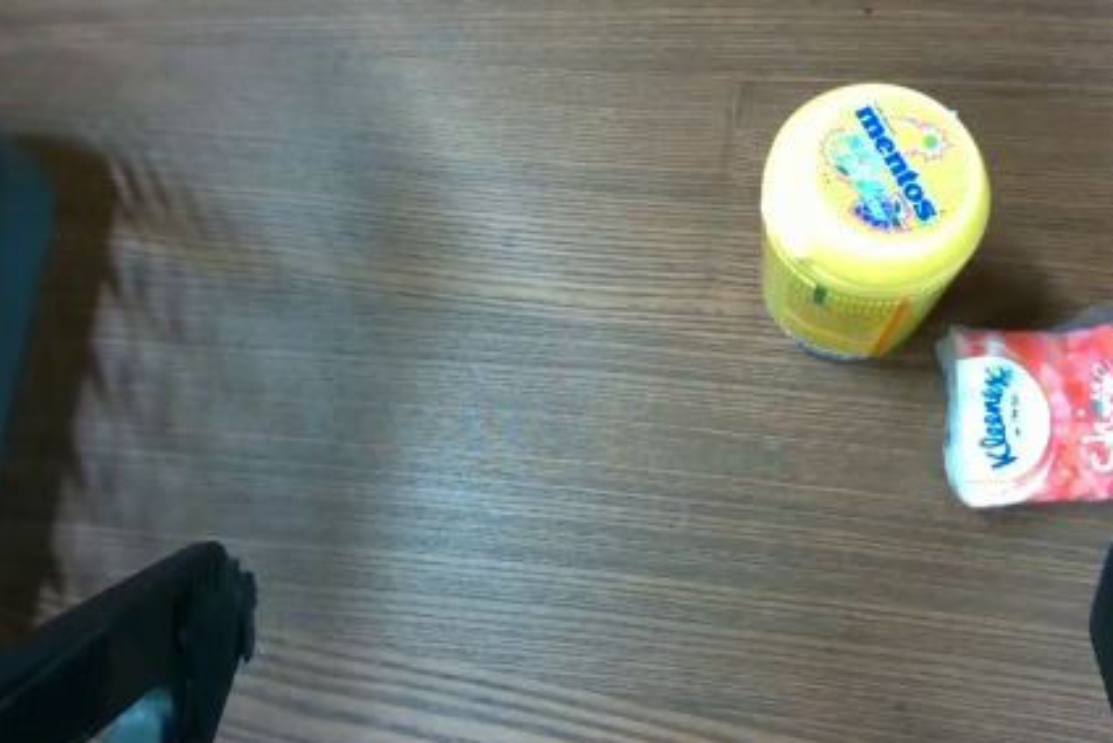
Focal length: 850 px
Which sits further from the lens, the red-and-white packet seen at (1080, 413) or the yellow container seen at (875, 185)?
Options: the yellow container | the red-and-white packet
the red-and-white packet
